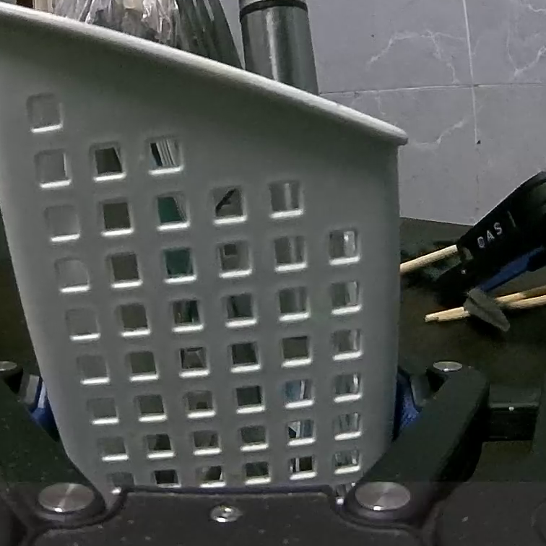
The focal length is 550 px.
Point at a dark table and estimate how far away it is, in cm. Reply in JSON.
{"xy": [533, 341], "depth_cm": 27.3}
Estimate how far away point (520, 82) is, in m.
0.447
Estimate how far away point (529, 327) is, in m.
0.291
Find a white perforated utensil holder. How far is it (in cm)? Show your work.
Pixel: (197, 262)
Endpoints: (7, 241), (399, 256)
Size in the image = sqrt((399 - 7)**2 + (256 - 241)**2) = 392 px
True size ~ 7.1 cm
Depth = focal length * true size / size in the image = 550 * 7.1 / 392 = 10.0 cm
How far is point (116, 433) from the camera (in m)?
0.101
